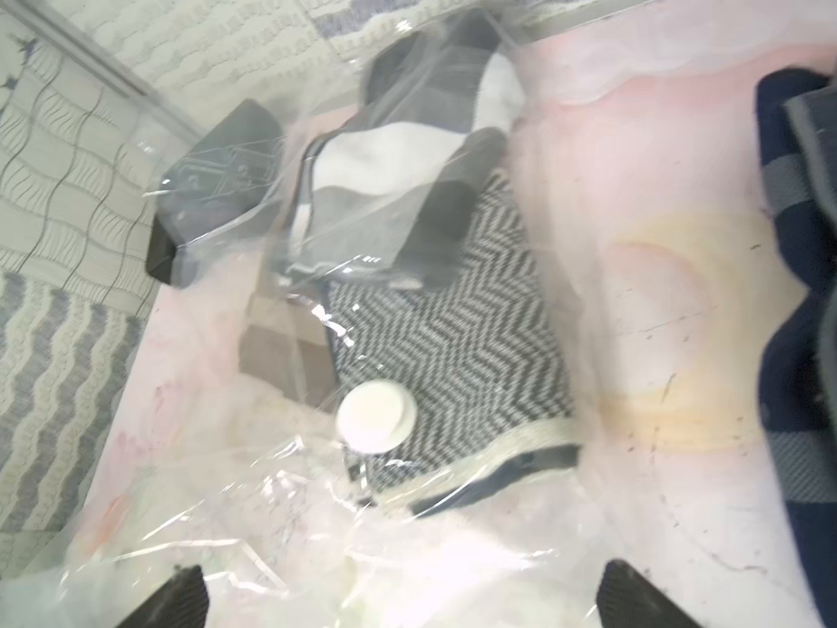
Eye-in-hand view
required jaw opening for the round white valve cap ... 6 cm
